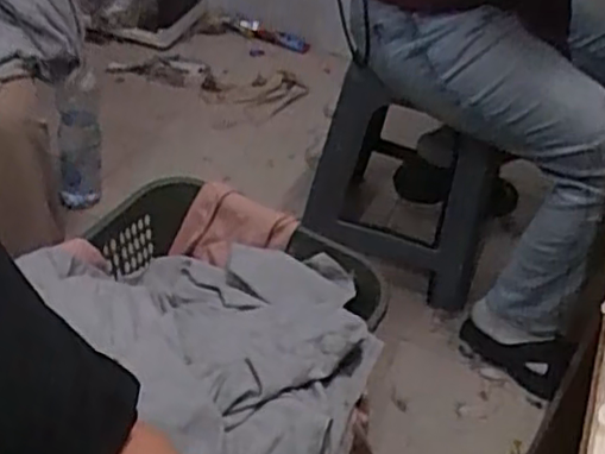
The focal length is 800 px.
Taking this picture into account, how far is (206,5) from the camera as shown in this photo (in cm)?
250.1

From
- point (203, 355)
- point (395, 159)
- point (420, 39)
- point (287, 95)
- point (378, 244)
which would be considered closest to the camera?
point (203, 355)

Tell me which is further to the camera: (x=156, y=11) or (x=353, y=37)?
(x=156, y=11)

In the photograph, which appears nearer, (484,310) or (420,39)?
(420,39)

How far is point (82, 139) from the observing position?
1.59 metres

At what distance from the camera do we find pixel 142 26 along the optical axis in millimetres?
2171

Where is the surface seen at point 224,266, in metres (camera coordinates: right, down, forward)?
(-0.121, 0.061, 1.224)

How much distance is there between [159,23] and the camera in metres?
2.12

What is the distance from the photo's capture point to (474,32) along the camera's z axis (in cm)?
117.5

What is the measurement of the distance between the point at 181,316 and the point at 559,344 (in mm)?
652

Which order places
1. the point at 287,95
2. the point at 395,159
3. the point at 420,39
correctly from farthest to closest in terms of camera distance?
the point at 287,95
the point at 395,159
the point at 420,39

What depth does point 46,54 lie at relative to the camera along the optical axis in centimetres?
122.2

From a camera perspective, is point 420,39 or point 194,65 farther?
point 194,65

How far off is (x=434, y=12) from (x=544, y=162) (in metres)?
0.28

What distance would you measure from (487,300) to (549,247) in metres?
0.17

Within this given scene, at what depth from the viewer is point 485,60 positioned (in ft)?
3.89

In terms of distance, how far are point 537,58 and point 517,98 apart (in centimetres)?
6.7

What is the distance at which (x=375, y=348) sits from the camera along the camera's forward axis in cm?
103.6

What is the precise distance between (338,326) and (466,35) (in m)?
0.49

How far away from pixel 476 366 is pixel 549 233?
0.30m

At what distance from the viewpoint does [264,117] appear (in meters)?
2.00

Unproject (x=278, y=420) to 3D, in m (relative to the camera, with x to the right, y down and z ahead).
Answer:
(-0.026, 0.213, 0.880)

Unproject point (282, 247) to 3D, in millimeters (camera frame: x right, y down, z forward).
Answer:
(-30, 31, 1192)
